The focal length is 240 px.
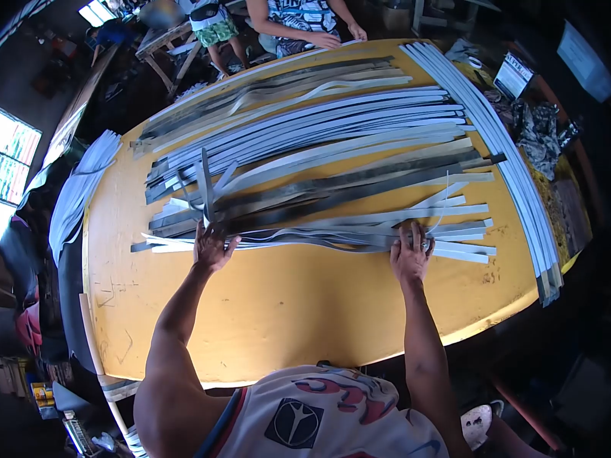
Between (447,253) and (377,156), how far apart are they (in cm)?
33.6

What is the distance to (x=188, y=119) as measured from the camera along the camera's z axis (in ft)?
2.678

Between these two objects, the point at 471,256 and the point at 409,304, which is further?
the point at 471,256

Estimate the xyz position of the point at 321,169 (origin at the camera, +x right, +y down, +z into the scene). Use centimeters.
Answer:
(4.7, -17.1, 65.8)

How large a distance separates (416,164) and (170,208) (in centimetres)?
80.8

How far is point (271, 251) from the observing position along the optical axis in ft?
2.012

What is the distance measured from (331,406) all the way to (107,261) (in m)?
0.999

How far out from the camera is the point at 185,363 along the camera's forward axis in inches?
10.46

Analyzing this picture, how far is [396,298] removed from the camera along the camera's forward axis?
565 millimetres

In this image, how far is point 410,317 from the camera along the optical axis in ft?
1.494

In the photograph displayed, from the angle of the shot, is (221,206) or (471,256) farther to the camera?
(221,206)

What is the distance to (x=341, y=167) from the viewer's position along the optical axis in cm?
65.3

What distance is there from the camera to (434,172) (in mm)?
615

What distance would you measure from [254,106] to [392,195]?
0.580 metres

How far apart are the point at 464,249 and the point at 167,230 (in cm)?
92.2

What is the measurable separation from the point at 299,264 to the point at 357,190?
25.5 cm

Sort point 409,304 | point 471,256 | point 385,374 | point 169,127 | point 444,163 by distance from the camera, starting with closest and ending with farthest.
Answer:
point 409,304
point 471,256
point 444,163
point 385,374
point 169,127

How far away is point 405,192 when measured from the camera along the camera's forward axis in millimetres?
610

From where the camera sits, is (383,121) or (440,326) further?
(383,121)

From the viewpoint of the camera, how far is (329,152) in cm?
65.7

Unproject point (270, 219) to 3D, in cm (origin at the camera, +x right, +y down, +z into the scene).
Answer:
(-9.3, -2.7, 62.9)

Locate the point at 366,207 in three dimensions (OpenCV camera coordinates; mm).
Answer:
(162, -59, 613)

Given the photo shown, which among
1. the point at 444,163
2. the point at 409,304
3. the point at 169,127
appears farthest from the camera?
the point at 169,127
